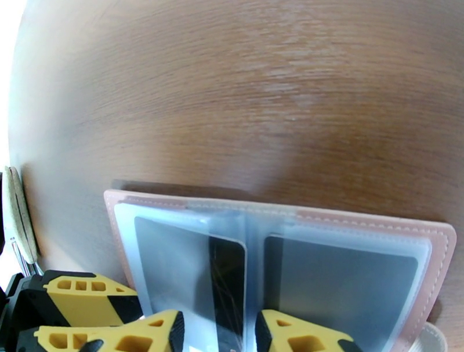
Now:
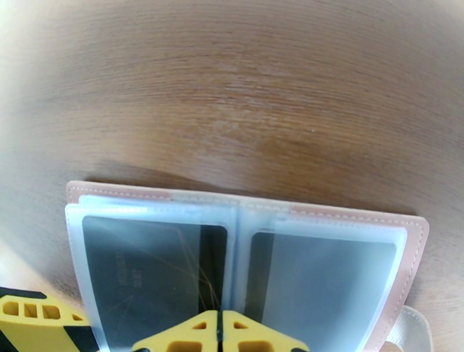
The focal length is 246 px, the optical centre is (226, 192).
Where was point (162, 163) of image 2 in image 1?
[169, 170]
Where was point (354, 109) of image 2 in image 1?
[335, 87]
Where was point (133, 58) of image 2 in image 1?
[134, 80]
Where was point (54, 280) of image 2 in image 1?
hidden
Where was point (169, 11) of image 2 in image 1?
[153, 31]
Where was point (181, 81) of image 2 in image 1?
[172, 94]
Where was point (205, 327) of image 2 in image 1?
moved
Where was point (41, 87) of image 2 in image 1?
[72, 114]
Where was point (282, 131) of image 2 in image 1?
[262, 125]
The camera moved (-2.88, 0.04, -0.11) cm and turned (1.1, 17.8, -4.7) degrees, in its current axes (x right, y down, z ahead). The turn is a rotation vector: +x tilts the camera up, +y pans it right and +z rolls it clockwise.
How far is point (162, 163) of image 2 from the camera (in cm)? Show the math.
Same point in image 1: (169, 170)
Lens distortion: small
Without the rotation = (169, 170) rotated by (-1.1, -17.8, 4.7) degrees = (82, 164)
Parallax in x = 82 − 162 = -80 px
Pixels from centre = 82 − 226 = -144 px
Depth = (focal length × move right − pixels from centre × move ahead) / parallax = (246 × (-2.88) − (-144) × (-0.11)) / (-80) = (-708.48 − 15.84) / (-80) = -724.32 / (-80) = 9.1 cm
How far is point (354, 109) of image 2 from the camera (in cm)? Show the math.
Same point in image 1: (335, 87)
Lens distortion: too large to triangulate
Estimated depth ≈ 7.0 cm
